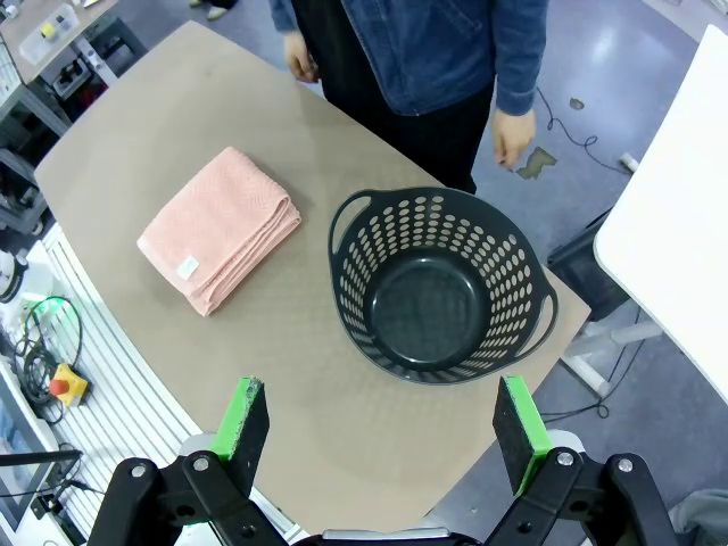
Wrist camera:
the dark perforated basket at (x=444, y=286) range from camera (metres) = 0.662
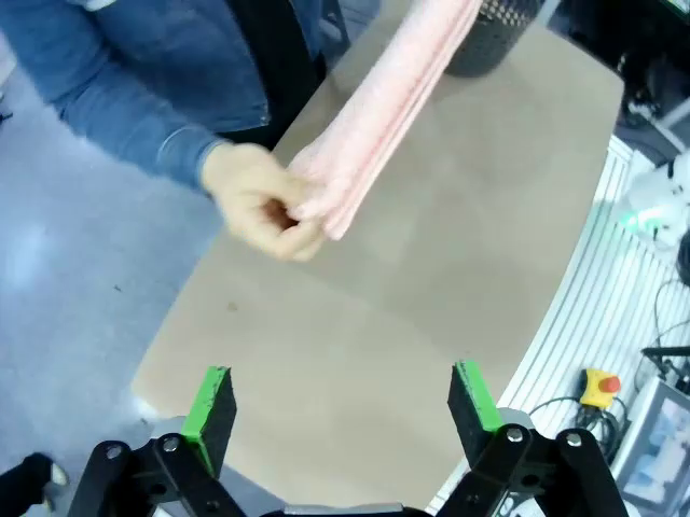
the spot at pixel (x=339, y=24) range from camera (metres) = 1.570
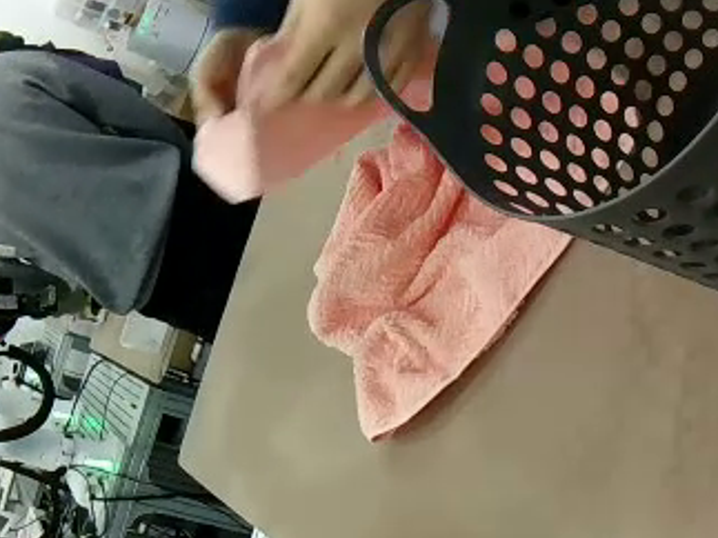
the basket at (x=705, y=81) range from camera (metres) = 0.508
